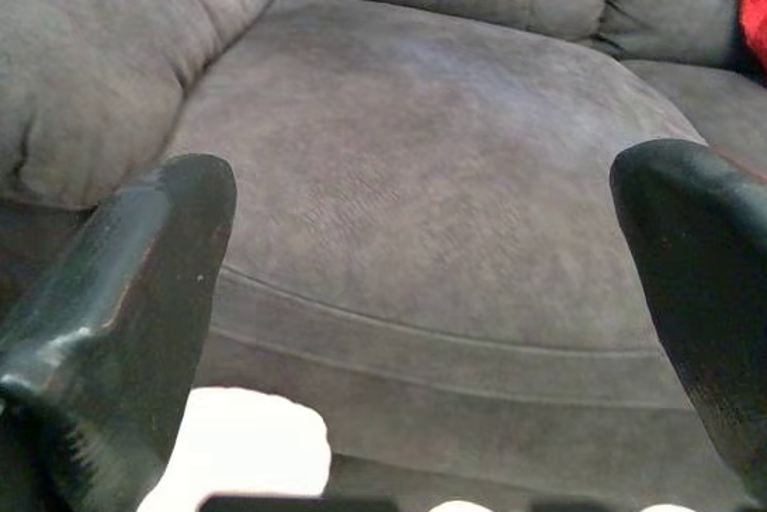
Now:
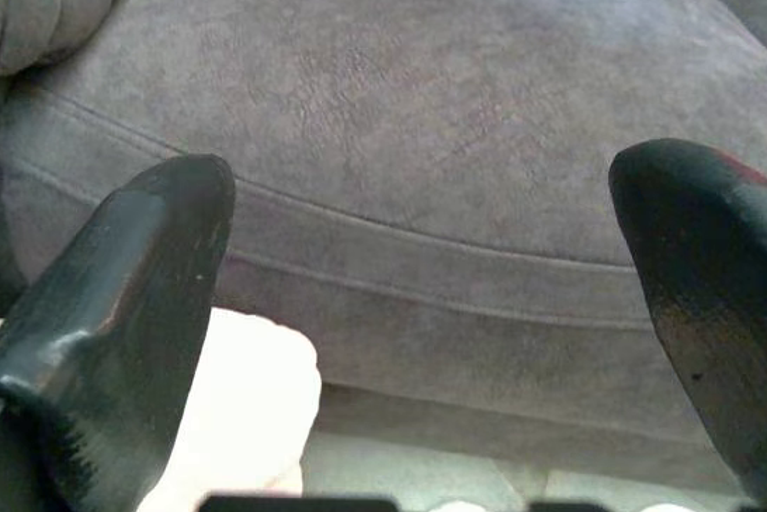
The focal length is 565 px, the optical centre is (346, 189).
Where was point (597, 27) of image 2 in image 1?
[557, 147]
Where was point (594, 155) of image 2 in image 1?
[553, 258]
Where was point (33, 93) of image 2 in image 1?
hidden
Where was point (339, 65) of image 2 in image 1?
[342, 189]
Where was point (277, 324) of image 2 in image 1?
[293, 402]
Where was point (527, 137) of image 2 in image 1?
[496, 245]
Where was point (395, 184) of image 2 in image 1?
[388, 287]
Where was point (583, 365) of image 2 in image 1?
[556, 438]
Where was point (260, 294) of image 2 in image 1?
[280, 380]
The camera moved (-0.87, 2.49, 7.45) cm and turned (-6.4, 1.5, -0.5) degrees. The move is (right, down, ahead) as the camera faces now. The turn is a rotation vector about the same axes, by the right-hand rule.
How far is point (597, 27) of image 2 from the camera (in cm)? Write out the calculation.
Same point in image 1: (557, 147)
Lens distortion: small
Without the rotation = (557, 147) rotated by (6.4, -1.5, 0.5) degrees = (544, 85)
Disparity in y = 85 − 27 = 58 px
Pixels from centre = 85 − 189 = -104 px
Depth = (focal length × move down − pixels from centre × move ahead) ÷ disparity = (565 × 2.49 − (-104) × 7.45) ÷ 58 = (1406.85 − (-774.8)) ÷ 58 = 2181.65 ÷ 58 = 37.6 cm
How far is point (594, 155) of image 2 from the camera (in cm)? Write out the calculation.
Same point in image 1: (553, 258)
Lens distortion: small
Without the rotation = (553, 258) rotated by (6.4, -1.5, 0.5) degrees = (535, 196)
Disparity in x = 535 − 594 = -59 px
Pixels from centre = 535 − 346 = 189 px
Depth = (focal length × move right − pixels from centre × move ahead) ÷ disparity = (565 × (-0.87) − 189 × 7.45) ÷ (-59) = (-491.55 − 1408.05) ÷ (-59) = -1899.6 ÷ (-59) = 32.2 cm
